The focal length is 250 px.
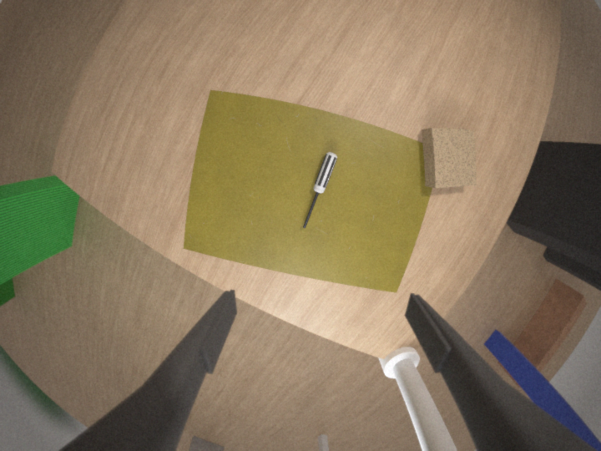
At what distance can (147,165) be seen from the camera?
1.210 ft

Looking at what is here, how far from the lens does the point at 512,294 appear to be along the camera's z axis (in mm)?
1206

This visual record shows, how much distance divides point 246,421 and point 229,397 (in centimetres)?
33.1

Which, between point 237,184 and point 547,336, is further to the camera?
point 547,336

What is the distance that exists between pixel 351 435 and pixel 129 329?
74.68 inches

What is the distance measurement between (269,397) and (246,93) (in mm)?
1665

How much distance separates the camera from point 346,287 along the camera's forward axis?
434 millimetres

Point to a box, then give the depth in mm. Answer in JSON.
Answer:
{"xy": [449, 157], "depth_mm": 341}

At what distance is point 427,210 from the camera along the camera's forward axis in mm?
401

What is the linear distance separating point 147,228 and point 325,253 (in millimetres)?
329

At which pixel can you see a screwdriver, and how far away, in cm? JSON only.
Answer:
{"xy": [322, 179], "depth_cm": 36.6}

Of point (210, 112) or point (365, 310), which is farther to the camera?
point (365, 310)

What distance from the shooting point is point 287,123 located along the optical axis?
1.181 feet

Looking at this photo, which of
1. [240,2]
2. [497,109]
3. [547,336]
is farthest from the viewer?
[547,336]

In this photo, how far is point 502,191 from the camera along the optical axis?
1.291ft

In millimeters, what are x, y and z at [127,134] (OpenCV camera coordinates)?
(-316, -165, 352)

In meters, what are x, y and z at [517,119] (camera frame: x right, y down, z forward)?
(0.471, -0.229, 0.354)

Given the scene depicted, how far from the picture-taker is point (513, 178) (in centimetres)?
38.6

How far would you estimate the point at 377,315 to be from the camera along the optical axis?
0.452 m
